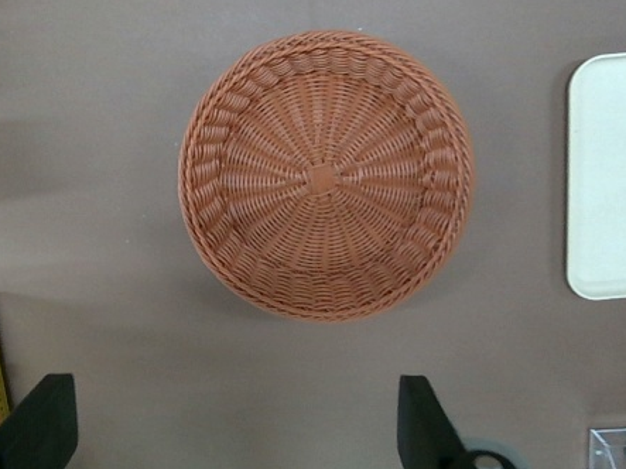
the move, not forward, that aims the claw at the basket near (324, 174) (mm)?
59 mm to the right; 17 mm up
What distance along the pointing axis separates the jaws from the basket near (324, 174) (mm)?
430 mm
